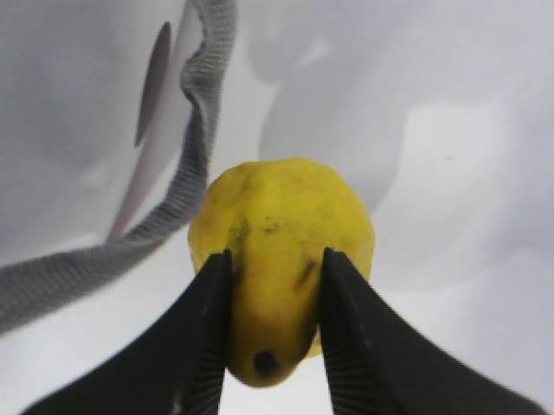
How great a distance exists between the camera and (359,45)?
8.95 inches

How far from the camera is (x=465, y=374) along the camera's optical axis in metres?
0.065

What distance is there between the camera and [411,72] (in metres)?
0.225

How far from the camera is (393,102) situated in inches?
8.87

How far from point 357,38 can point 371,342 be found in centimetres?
18.9

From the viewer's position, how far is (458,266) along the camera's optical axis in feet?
0.737

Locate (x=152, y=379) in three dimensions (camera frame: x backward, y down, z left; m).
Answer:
(-0.064, 0.028, 0.019)

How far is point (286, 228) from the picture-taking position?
11.5cm

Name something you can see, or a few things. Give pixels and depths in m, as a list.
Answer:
- pear (281,234): 0.113 m

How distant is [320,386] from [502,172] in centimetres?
14.8

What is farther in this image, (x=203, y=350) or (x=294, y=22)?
(x=294, y=22)

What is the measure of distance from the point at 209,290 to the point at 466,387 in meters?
0.053

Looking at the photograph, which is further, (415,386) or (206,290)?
(206,290)

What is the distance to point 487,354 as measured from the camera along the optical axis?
225 millimetres

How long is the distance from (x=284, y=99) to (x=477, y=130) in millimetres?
102

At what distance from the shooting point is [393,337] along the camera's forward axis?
0.252 ft

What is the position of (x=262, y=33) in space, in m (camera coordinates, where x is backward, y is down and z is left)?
(-0.228, -0.085, 0.009)

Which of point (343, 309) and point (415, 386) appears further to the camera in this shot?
point (343, 309)
